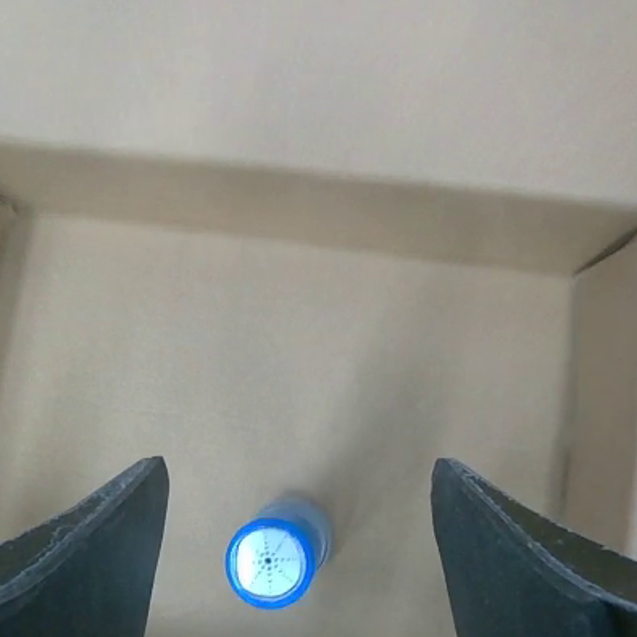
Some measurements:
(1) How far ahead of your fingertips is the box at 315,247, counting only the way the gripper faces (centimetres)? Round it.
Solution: 13 cm
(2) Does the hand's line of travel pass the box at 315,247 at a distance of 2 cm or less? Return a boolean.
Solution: false
